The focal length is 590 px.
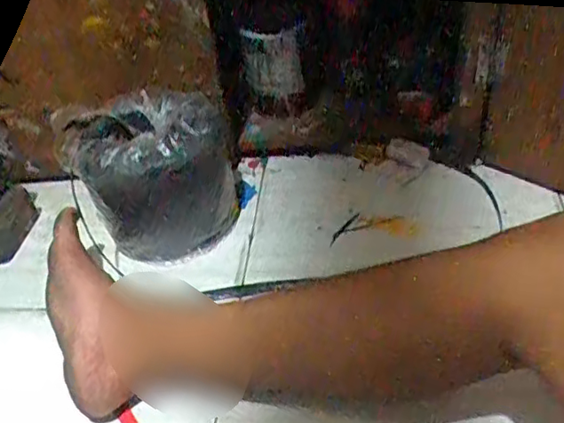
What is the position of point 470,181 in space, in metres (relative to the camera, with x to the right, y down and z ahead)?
(0.250, -0.040, 0.791)

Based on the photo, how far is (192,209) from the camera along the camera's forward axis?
2.455ft

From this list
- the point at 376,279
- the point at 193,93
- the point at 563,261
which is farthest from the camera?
the point at 193,93

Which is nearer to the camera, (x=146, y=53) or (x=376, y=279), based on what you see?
(x=376, y=279)

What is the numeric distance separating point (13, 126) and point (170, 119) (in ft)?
0.975

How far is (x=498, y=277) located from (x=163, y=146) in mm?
388

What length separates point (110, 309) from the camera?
61.8 cm

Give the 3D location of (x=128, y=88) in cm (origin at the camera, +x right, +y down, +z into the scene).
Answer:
(-19.8, -15.8, 76.6)

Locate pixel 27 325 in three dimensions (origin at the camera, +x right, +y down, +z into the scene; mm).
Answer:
(-305, 136, 711)

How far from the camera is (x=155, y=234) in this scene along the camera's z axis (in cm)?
74.8

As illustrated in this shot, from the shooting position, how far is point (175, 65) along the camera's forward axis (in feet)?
2.409

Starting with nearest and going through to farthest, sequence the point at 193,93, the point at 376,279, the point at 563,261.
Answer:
the point at 563,261 → the point at 376,279 → the point at 193,93

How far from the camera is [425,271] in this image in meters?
0.530

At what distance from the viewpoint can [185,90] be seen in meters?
0.739

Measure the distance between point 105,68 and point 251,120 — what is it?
276 mm

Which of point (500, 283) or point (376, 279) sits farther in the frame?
point (376, 279)

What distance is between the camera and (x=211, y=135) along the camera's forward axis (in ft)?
2.524

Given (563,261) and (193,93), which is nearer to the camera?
(563,261)

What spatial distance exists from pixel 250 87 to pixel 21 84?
0.328m

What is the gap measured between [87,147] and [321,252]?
32.1 cm

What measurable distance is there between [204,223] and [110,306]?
17.9 cm

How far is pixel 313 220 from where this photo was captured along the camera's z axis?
2.542 feet

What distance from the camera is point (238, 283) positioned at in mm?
721
